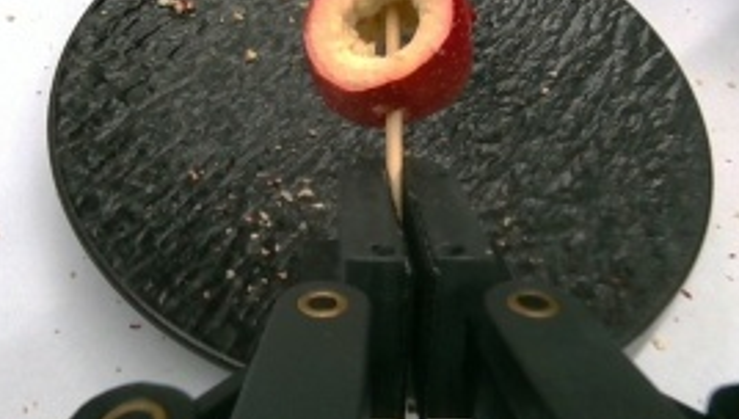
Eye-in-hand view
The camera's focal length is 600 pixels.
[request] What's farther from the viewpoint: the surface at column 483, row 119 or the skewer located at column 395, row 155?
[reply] The surface at column 483, row 119
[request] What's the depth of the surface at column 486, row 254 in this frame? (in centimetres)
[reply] Around 7.8 cm
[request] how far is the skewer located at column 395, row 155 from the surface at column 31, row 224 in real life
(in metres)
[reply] Around 0.133 m
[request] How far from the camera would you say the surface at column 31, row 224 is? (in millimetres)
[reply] Around 176 mm
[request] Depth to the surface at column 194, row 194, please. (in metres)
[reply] Around 0.173 m
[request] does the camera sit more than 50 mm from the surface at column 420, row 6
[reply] Yes
